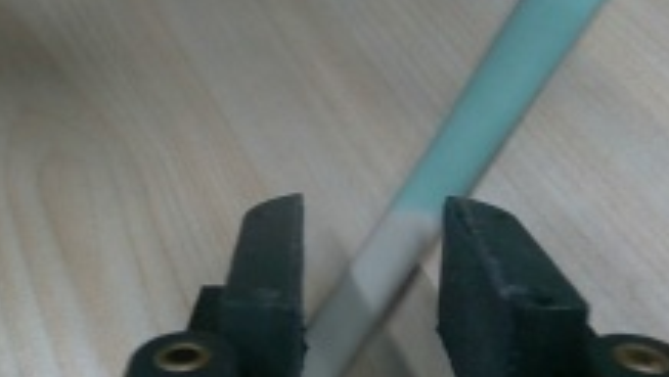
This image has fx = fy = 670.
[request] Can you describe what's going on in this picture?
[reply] A long, slim object, part mint green and part whitish, lies diagonally across a pale surface with a wood grain. Two dark gripper fingers reach in from the bottom of the view, on either side of its lower part. The image is rather soft and blurry.
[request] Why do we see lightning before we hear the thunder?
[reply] Light travels much faster than sound, so the flash reaches us first.
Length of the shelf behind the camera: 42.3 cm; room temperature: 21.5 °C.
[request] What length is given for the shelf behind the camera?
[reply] The shelf behind the camera is given as 42.3 cm long.
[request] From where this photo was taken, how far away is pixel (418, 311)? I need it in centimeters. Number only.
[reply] 11.2
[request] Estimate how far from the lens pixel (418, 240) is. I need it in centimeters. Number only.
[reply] 11.6
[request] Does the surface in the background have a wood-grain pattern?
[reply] Yes, the surface shows a wood-grain pattern.
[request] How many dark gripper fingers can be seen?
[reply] Two
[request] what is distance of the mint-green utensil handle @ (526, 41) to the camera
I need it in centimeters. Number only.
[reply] 13.2
